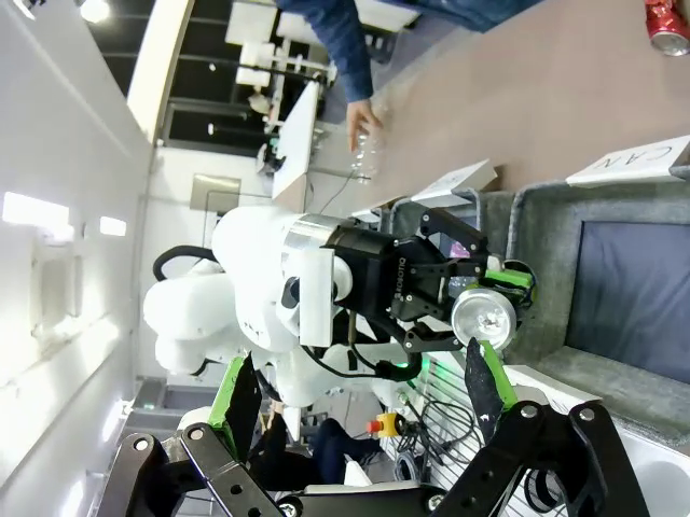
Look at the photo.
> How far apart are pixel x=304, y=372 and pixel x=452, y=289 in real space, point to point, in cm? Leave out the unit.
71.5
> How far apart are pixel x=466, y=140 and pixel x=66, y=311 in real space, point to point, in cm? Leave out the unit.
336.3
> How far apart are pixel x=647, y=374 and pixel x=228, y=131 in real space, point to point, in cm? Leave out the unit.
655.7
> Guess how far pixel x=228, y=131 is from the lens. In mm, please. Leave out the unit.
6026
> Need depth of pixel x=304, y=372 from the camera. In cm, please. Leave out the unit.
98.1
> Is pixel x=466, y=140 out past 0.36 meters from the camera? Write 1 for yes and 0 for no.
1
